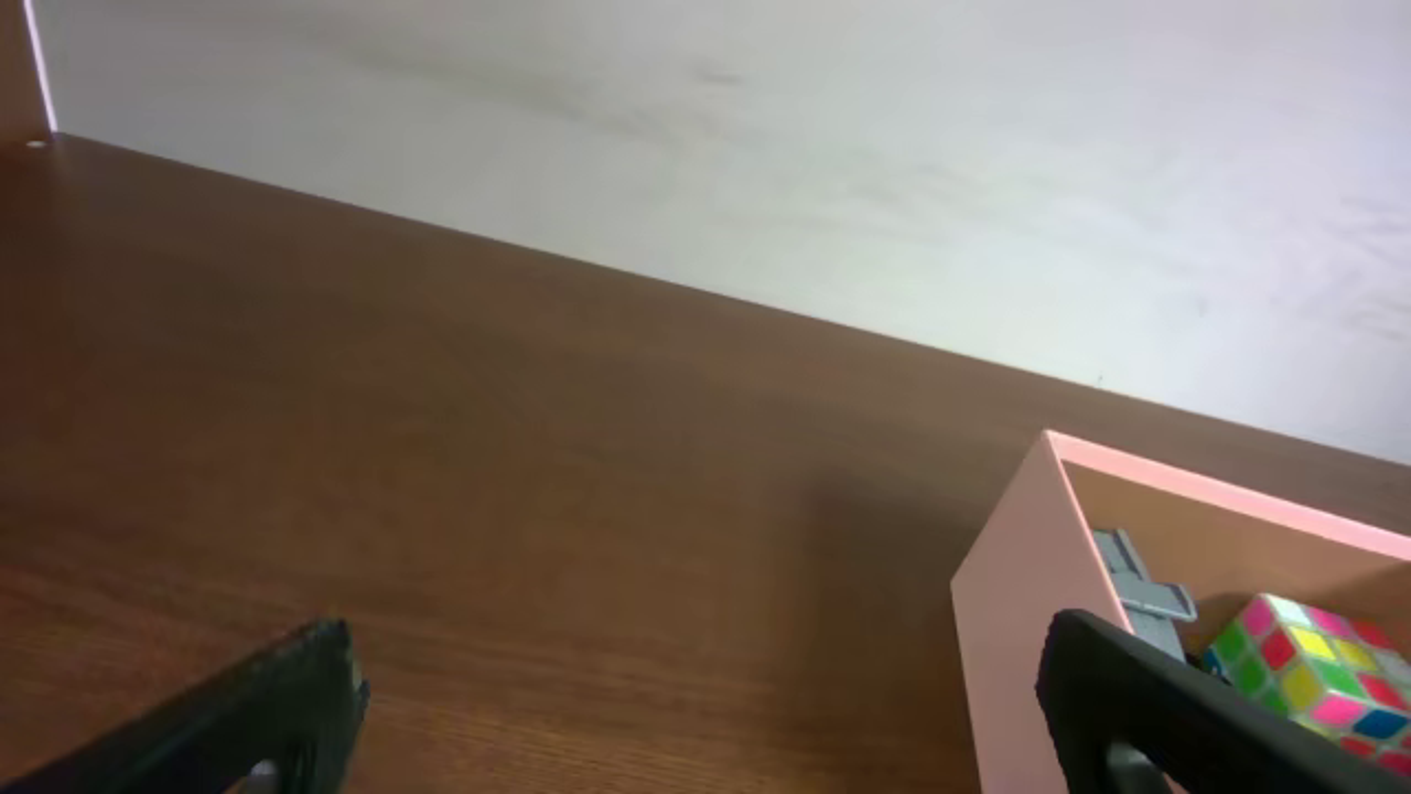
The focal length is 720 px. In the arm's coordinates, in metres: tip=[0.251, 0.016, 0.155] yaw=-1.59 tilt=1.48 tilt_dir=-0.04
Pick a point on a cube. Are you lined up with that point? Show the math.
Cube: pixel (1306, 660)
Spot straight below the gripper: below the image
Error right in the image ≈ 0.273 m
Error up in the image ≈ 0.125 m
Image right, in the arm's axes = (cos(yaw), sin(yaw)) = (cos(-1.59), sin(-1.59)) = (-0.019, -1.000)
Image up, in the arm's axes = (-sin(yaw), cos(yaw)) = (1.000, -0.019)
Move = error right × image right + error up × image up = 0.273 × (-0.019, -1.000) + 0.125 × (1.000, -0.019) = (0.120, -0.275) m
Goal = tip + move = (0.251, 0.016) + (0.120, -0.275) = (0.371, -0.259) m
Length of the move = √(0.120² + (-0.275)²) = 0.300 m
Lined up (within 0.02 m)? 0.300 ≥ 0.02, so no
